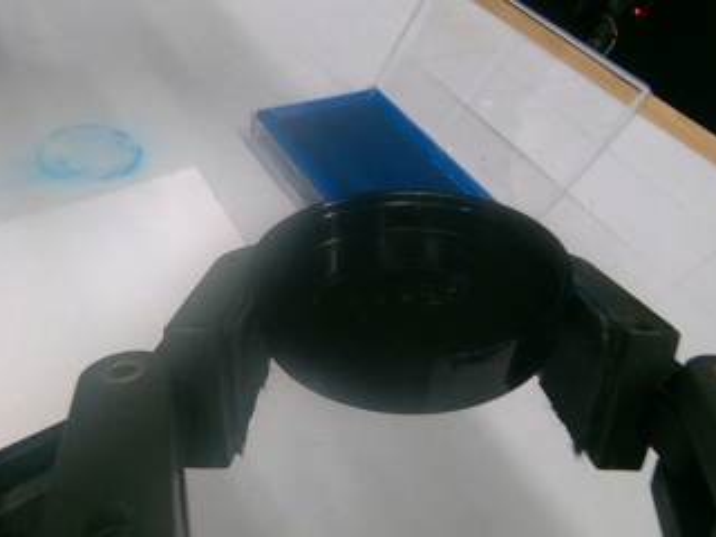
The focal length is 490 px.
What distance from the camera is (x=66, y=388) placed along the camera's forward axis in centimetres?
17.0

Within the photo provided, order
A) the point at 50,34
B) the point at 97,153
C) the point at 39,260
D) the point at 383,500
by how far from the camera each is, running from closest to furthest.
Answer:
the point at 383,500
the point at 39,260
the point at 97,153
the point at 50,34

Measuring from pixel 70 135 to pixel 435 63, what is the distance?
0.213 m

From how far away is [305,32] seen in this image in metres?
0.371

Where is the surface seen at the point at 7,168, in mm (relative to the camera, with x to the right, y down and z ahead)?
(-166, -47, 229)

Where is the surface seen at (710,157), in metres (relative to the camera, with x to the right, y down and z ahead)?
(0.299, -0.094, 0.409)

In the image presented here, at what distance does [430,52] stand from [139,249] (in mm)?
208

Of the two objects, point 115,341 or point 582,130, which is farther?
point 582,130

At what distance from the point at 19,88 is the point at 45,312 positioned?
0.157 meters

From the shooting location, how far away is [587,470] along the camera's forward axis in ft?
0.621

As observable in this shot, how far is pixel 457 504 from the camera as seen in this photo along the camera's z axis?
0.563 feet

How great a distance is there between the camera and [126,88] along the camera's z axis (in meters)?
0.285

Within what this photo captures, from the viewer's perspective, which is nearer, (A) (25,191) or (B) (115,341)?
(B) (115,341)

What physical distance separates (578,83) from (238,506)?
23.2 centimetres

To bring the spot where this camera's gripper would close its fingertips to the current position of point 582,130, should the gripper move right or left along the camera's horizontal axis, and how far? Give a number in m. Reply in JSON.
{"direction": "right", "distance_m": 0.100}

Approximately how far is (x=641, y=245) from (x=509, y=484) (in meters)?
0.181

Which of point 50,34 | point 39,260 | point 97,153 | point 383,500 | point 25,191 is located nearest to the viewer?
point 383,500

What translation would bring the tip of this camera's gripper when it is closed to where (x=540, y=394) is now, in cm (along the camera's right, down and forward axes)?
(6.9, 4.7, 9.4)

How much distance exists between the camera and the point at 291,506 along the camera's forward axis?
161 millimetres

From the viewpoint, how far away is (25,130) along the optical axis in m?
0.247

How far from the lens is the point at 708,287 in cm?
27.4

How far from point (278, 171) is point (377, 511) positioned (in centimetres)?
17.5

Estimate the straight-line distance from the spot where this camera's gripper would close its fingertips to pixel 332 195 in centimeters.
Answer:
13.4

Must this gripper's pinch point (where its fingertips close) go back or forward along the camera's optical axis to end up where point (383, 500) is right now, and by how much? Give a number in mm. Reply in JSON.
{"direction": "forward", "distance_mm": 55}

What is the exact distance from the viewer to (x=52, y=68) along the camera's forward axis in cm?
28.4

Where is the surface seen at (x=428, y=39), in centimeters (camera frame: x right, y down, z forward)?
(4.3, -14.0, 29.6)
